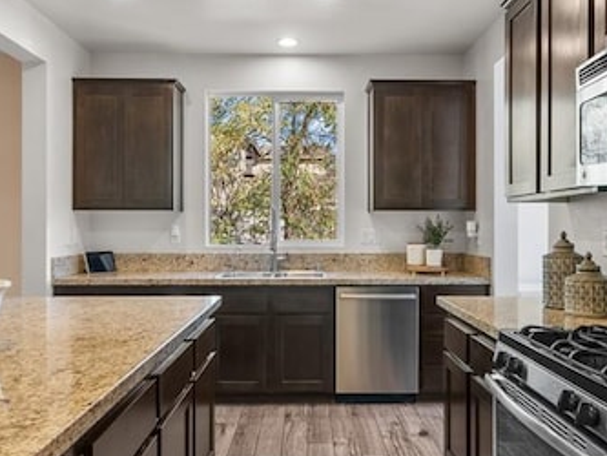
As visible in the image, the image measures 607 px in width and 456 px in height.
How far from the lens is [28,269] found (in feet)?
12.9

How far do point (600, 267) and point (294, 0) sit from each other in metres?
2.25

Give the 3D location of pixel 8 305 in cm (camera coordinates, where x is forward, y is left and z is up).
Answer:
(248, 123, -32)

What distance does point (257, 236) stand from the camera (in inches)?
188

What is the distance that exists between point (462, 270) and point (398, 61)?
68.5 inches

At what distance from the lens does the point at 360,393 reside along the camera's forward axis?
13.2 feet

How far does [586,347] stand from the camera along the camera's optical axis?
1620mm

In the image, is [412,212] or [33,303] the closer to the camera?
[33,303]

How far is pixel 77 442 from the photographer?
1130mm

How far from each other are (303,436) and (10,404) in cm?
257

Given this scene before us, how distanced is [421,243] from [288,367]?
4.76 feet

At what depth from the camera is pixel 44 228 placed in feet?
12.8

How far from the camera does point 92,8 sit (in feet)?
12.1

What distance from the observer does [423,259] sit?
4.45 meters

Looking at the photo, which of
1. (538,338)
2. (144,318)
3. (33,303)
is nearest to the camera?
(538,338)

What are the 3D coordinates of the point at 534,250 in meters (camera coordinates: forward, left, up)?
(3.85, -1.54, -0.15)

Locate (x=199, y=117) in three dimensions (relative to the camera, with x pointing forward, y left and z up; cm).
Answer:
(471, 83, 88)

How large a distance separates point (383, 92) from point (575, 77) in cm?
226

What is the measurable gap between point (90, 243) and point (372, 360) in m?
2.38

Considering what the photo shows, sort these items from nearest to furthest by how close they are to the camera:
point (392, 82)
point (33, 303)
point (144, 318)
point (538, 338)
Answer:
1. point (538, 338)
2. point (144, 318)
3. point (33, 303)
4. point (392, 82)

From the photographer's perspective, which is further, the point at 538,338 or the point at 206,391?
the point at 206,391

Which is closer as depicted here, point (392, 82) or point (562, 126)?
point (562, 126)

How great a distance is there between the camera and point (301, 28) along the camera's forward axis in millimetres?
4006
